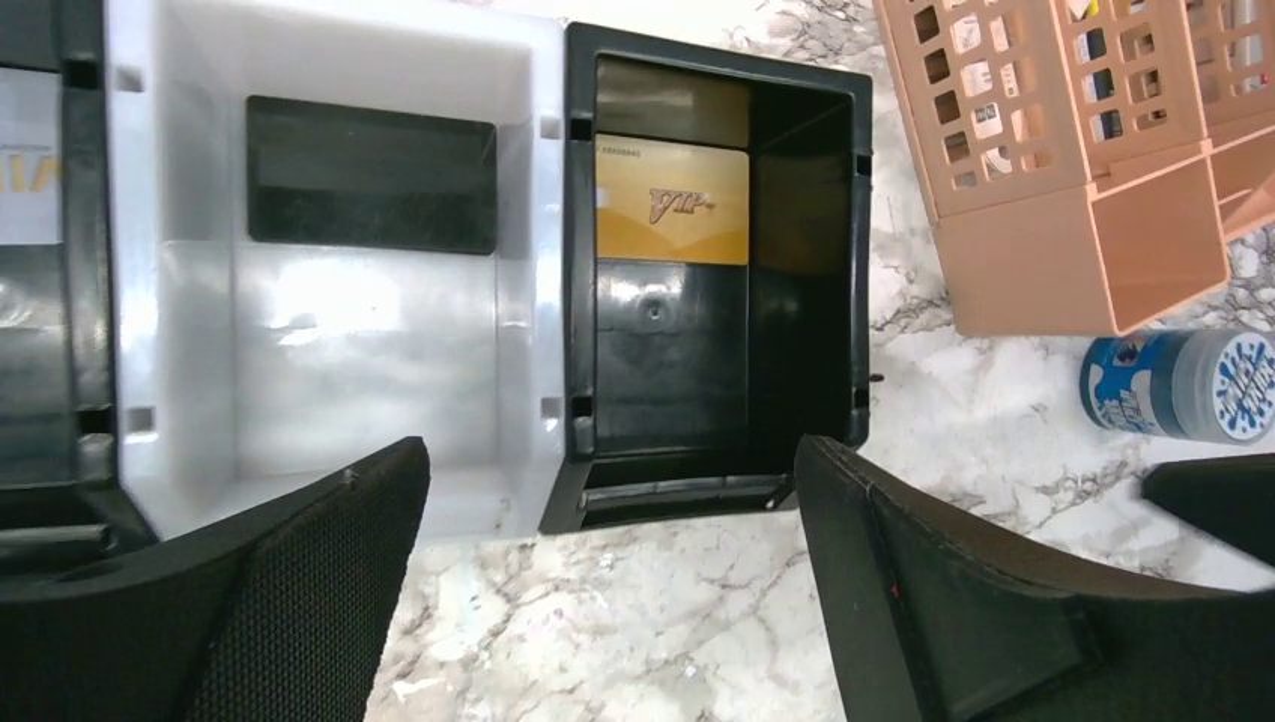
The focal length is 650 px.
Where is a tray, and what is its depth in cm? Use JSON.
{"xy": [549, 301], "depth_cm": 20.9}
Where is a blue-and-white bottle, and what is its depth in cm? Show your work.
Location: (1181, 384)
Edges: (1176, 330), (1176, 438)
Apparent size = 438 - 330 = 108 px
Physical size ≈ 6.1 cm
Distance from the camera = focal length * physical size / apparent size = 650 * 6.1 / 108 = 36.7 cm
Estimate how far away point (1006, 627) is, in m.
0.067
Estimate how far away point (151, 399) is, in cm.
17.1
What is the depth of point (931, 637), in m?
0.084
